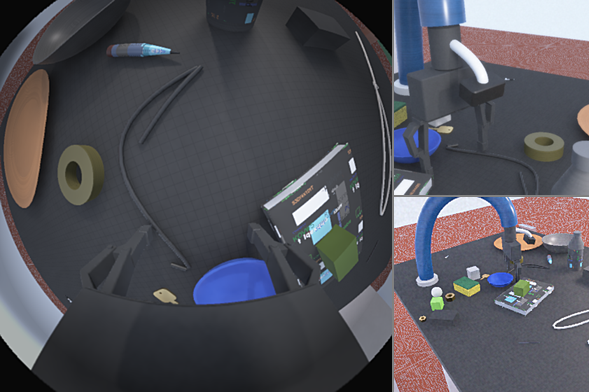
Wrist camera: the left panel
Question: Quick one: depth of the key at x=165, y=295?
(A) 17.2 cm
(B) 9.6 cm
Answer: (A) 17.2 cm

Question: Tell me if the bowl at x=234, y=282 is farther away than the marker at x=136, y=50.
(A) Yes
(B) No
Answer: (A) Yes

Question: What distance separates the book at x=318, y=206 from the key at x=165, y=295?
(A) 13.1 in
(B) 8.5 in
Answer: (B) 8.5 in

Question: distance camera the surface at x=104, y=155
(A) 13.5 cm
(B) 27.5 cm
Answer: (A) 13.5 cm

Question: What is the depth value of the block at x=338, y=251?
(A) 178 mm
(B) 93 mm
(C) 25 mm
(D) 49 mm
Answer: (B) 93 mm

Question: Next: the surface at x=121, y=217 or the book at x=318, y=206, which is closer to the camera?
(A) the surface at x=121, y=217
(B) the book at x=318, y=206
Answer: (B) the book at x=318, y=206

